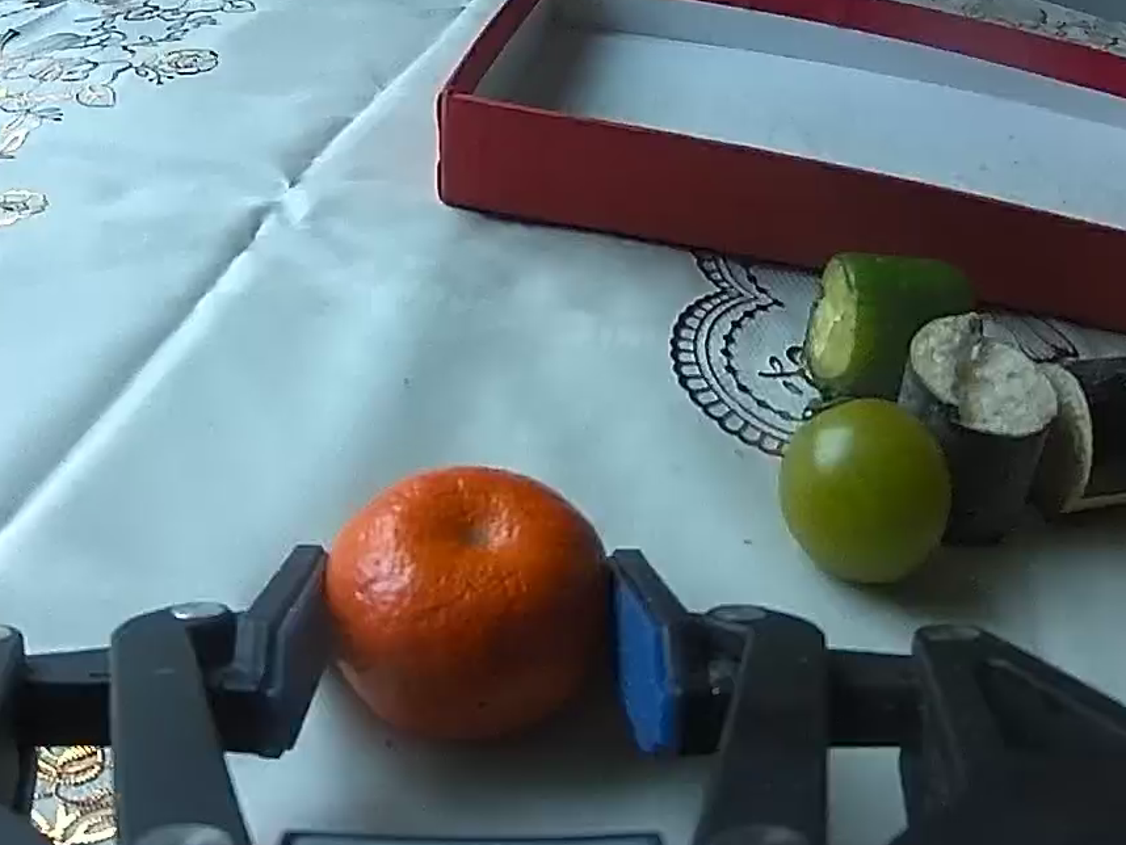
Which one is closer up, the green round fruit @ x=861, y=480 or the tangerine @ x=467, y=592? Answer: The tangerine.
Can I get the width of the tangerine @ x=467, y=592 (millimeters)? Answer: 38 millimetres.
